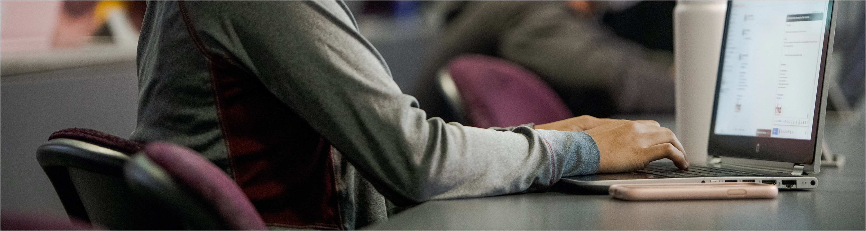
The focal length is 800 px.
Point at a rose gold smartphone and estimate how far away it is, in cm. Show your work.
Position in the image: (692, 191)
Opposite edges: (609, 191), (777, 189)
Span in the image = √((777 − 609)² + (191 − 189)²) = 168 px
Actual span ≈ 13.8 cm
Distance from the camera = focal length × actual span / span in the image = 800 × 13.8 / 168 = 65.7 cm
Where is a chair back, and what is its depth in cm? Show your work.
Position in the image: (500, 93)
Opposite edges: (439, 77), (571, 113)
Span in the image = √((571 − 439)² + (113 − 77)²) = 137 px
Actual span ≈ 24.9 cm
Distance from the camera = focal length × actual span / span in the image = 800 × 24.9 / 137 = 145.4 cm
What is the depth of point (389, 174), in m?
0.649
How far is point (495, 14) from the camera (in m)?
2.019
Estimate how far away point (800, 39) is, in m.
0.826
